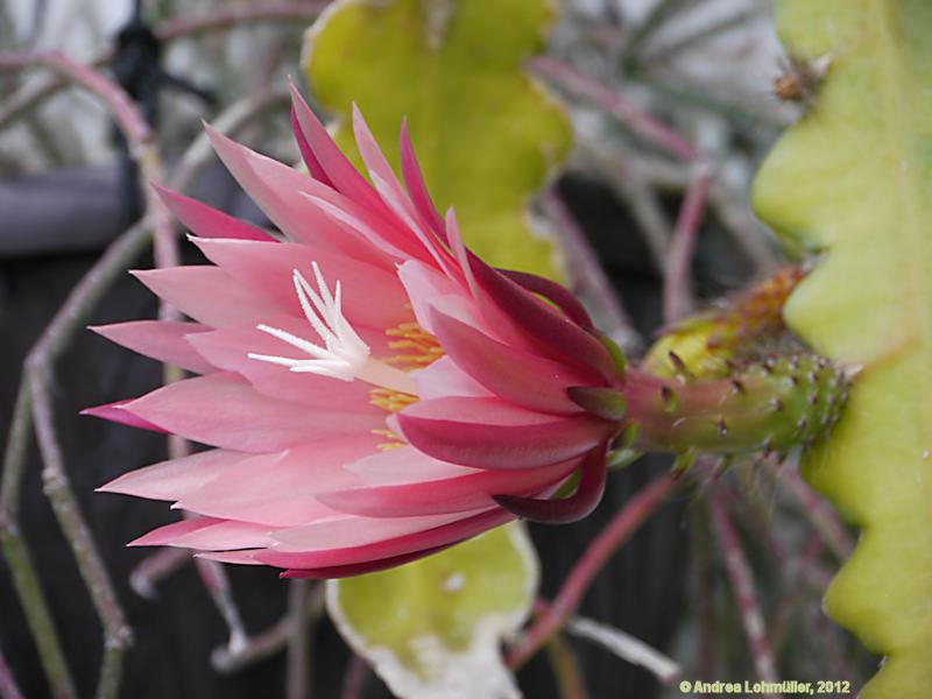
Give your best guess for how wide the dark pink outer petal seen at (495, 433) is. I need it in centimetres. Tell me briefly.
The estimated width of the dark pink outer petal seen at (495, 433) is 0.8 cm.

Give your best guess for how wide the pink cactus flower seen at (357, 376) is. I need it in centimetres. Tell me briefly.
The estimated width of the pink cactus flower seen at (357, 376) is 7.1 cm.

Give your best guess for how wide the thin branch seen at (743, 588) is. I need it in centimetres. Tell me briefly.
The estimated width of the thin branch seen at (743, 588) is 0.4 cm.

